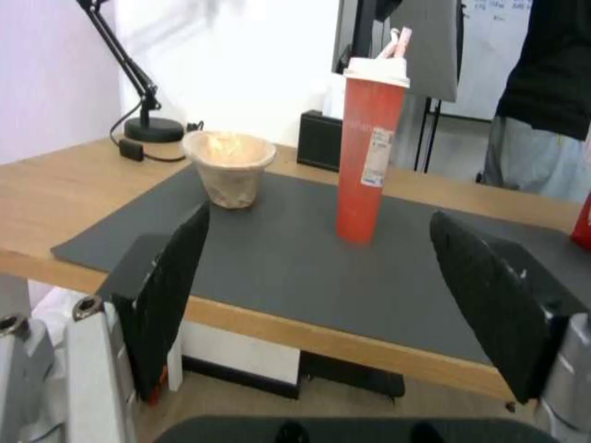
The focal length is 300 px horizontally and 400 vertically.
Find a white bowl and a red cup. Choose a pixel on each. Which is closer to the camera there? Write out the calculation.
White bowl: at (239, 173), depth ≈ 41.9 cm
Red cup: at (372, 102), depth ≈ 37.5 cm
Depths: 37.5 < 41.9
Closer: red cup
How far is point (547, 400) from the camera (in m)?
0.077
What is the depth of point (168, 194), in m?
0.486
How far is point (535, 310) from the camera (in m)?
0.076
